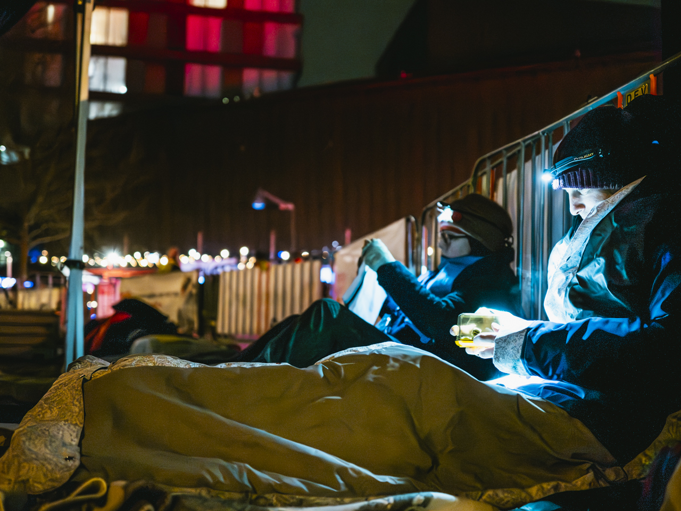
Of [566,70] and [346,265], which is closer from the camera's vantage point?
[346,265]

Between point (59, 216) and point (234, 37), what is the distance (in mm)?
21502

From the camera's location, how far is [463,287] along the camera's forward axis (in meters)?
3.15

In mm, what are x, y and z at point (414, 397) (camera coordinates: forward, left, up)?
(1774, -215, -412)

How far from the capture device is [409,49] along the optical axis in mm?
21401

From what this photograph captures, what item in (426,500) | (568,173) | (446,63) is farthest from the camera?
(446,63)

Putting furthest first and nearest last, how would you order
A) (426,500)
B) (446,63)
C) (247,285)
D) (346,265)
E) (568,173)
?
(446,63), (247,285), (346,265), (568,173), (426,500)

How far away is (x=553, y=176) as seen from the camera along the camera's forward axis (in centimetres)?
217

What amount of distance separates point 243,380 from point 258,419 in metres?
0.13

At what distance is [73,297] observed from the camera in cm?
406

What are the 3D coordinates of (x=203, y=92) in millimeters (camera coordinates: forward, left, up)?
(36849, 7948, 9500)

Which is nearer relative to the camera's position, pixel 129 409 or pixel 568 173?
pixel 129 409

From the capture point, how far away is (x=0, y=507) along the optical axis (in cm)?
148

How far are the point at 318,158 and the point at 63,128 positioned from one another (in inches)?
303

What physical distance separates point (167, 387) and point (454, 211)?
195 centimetres

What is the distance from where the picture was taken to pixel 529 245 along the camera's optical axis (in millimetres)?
3580

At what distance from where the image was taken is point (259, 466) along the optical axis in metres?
1.63

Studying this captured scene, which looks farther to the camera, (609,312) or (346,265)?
(346,265)

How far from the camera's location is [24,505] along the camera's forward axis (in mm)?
1549

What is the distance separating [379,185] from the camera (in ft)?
54.0

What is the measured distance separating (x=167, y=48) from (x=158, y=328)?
36537 millimetres

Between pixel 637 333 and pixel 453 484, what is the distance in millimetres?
661

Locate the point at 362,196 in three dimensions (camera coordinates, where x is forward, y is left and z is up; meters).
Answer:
(16.68, -0.60, 1.59)
